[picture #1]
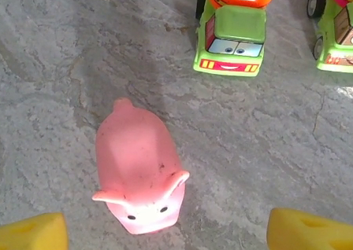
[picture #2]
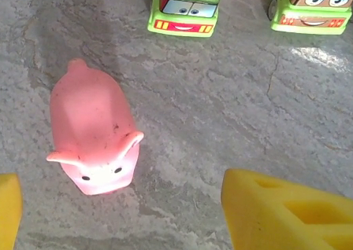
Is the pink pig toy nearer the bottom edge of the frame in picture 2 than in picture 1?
No.
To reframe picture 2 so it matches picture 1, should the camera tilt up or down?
Up.
